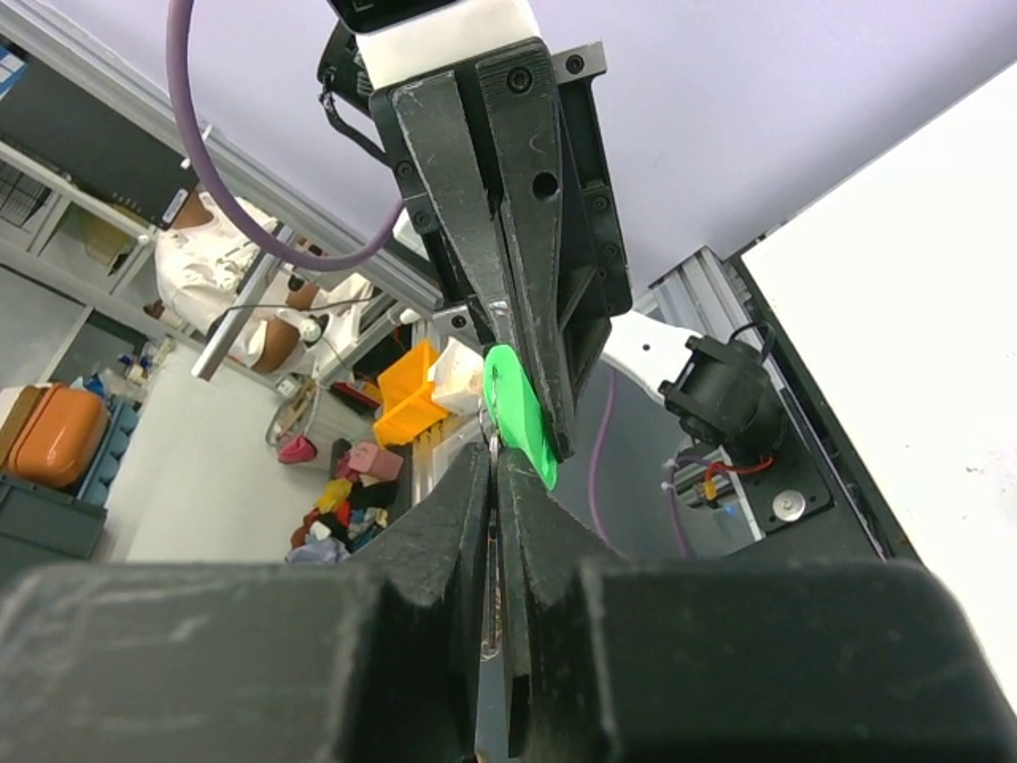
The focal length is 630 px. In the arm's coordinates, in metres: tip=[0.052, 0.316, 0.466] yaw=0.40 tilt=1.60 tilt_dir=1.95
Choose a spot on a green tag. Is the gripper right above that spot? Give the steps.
Green tag: pixel (510, 396)
Where the gripper would land: (1009, 761)
Error right in the picture ≈ 0.003 m
Error up in the picture ≈ 0.020 m
Picture right, in the arm's axes = (cos(yaw), sin(yaw)) = (cos(0.40), sin(0.40)) = (0.921, 0.389)
Picture up, in the arm's axes = (-sin(yaw), cos(yaw)) = (-0.389, 0.921)
Move = error right × picture right + error up × picture up = 0.003 × (0.921, 0.389) + 0.020 × (-0.389, 0.921) = (-0.005, 0.020) m
Target = tip + move = (0.052, 0.316) + (-0.005, 0.020) = (0.047, 0.336) m
Distance to move = √((-0.005)² + 0.020²) = 0.021 m
Lined up (within 0.02 m)? 0.021 ≥ 0.02, so no
